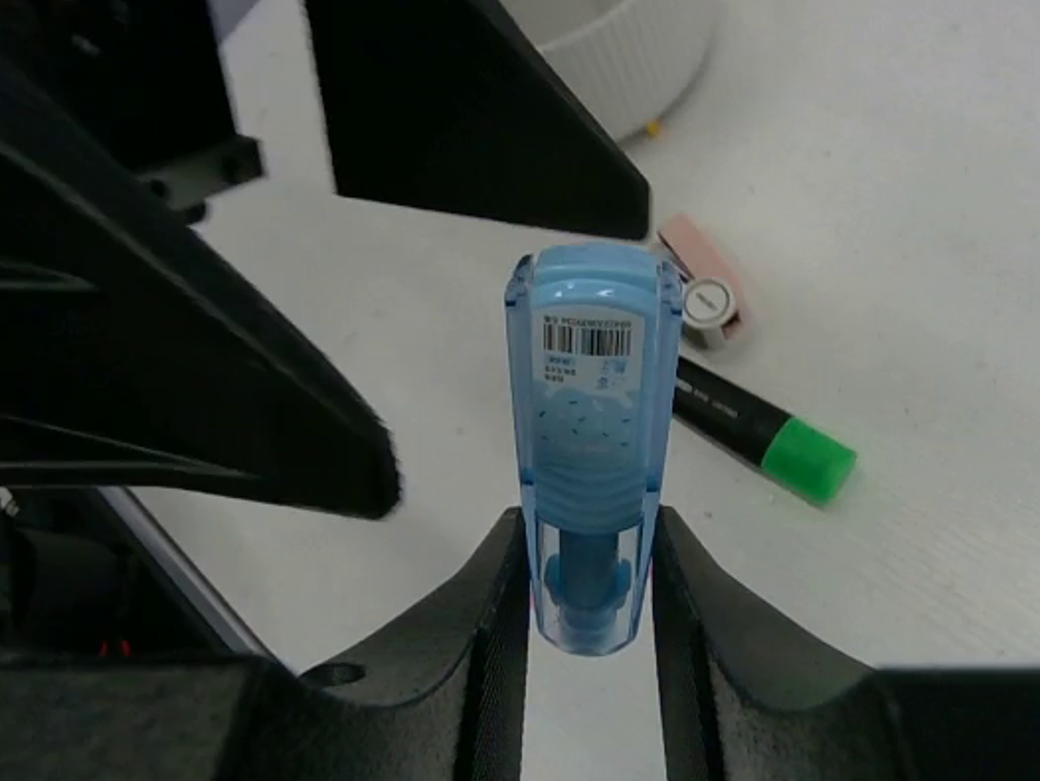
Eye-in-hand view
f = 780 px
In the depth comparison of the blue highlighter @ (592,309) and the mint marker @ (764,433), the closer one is the blue highlighter.
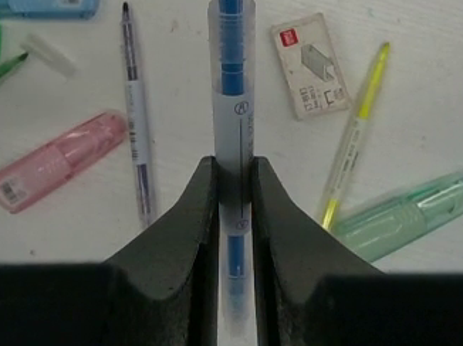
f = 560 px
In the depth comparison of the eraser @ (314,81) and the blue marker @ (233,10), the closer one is the blue marker.
